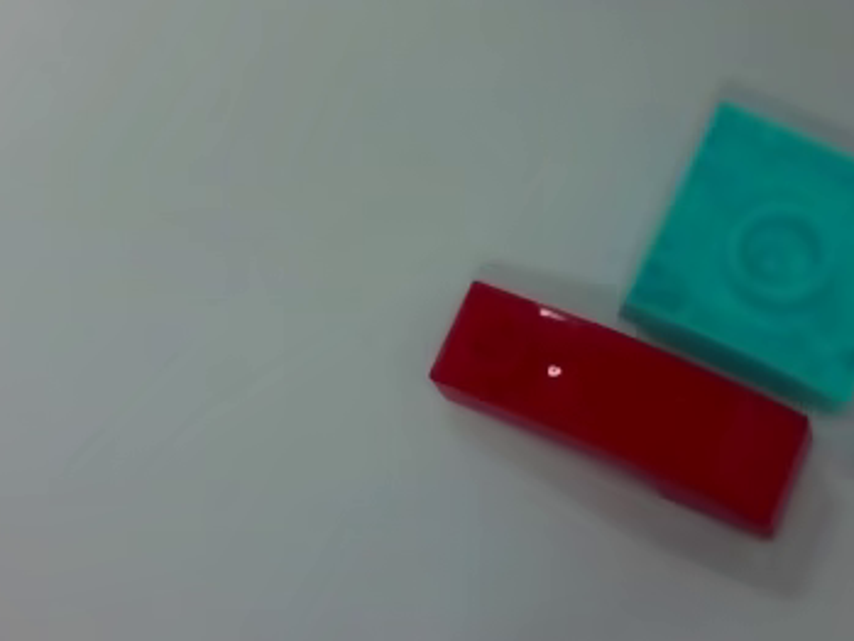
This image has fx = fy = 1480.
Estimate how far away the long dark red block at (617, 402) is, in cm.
19.1
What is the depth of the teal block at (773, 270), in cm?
20.3
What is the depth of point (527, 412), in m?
0.195
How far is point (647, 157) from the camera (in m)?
0.212
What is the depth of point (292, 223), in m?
0.212
